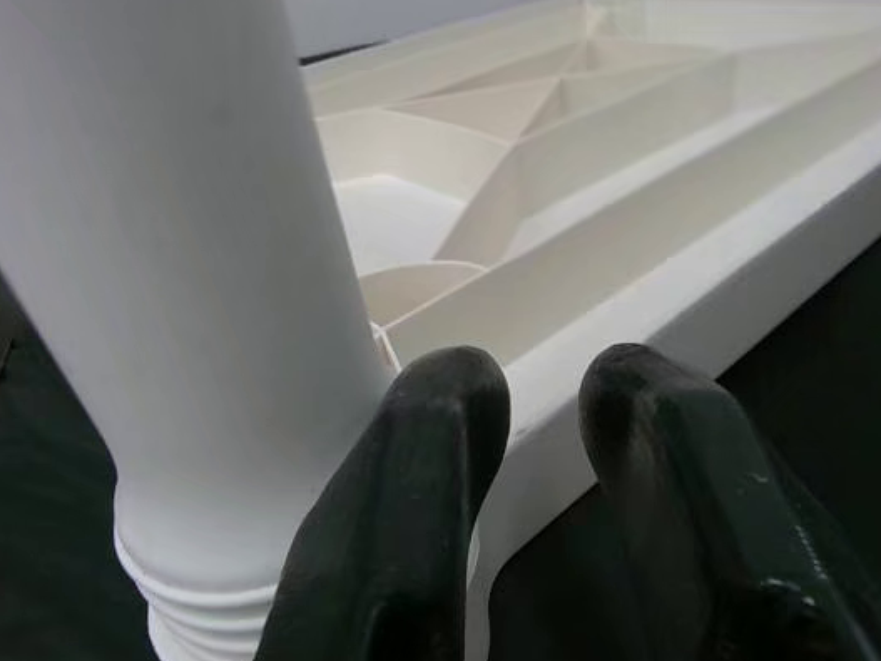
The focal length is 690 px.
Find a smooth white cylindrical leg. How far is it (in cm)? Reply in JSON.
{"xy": [136, 161], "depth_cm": 6.6}
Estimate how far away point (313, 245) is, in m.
0.076
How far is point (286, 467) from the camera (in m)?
0.085
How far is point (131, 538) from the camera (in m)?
0.096
